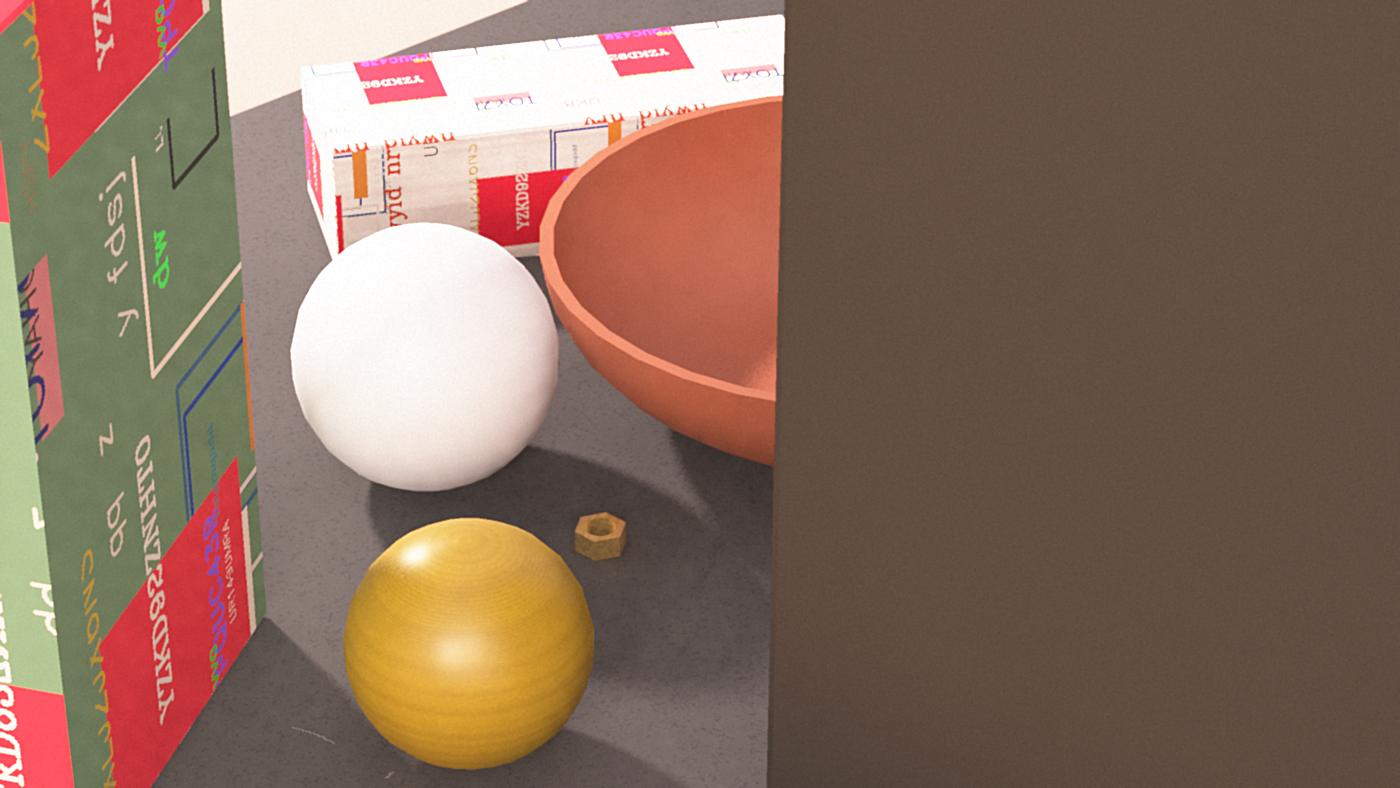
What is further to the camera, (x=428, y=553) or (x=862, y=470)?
(x=428, y=553)

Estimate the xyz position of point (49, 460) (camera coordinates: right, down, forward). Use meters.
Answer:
(-0.110, 0.011, 0.574)

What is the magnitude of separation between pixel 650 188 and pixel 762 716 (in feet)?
0.56

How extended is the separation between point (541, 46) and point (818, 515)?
0.34 metres

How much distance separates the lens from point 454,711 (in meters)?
0.62

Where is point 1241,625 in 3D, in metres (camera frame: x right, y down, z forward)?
(0.073, 0.031, 0.460)

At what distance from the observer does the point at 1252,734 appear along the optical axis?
46.7 cm

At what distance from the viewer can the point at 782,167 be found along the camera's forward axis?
0.49 metres

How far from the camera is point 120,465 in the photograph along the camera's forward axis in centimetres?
60.5

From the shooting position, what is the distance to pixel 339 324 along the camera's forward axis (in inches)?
27.55

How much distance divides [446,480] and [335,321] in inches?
1.62

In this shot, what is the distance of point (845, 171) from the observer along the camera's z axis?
0.48 meters

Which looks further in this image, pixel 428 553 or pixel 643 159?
pixel 643 159

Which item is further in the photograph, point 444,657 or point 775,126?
point 775,126

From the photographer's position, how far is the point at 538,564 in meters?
0.63

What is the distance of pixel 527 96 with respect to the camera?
0.81 meters

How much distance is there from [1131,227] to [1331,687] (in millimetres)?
67

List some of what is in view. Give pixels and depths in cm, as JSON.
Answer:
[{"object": "nut", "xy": [600, 536], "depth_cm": 70.7}]
